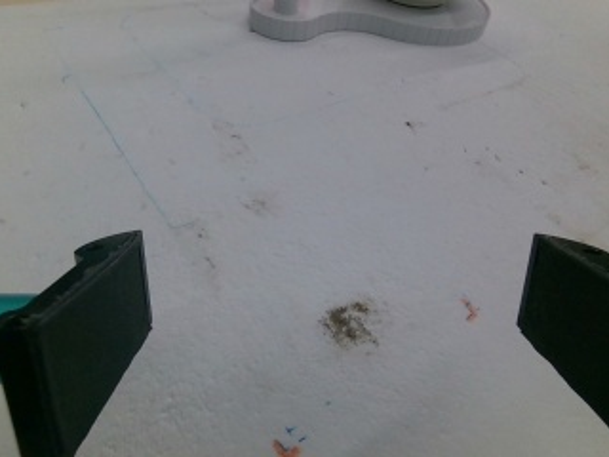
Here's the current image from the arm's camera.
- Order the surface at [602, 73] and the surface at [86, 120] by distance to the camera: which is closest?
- the surface at [86, 120]
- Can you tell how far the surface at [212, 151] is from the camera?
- approx. 0.231 m
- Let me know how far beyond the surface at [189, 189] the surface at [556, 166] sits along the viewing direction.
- approx. 0.070 m
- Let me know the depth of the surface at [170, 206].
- approx. 0.198 m
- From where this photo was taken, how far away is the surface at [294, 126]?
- approx. 0.260 m
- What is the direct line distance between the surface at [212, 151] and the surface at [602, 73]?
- approx. 0.392 m
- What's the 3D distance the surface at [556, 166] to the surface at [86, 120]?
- approx. 0.297 m
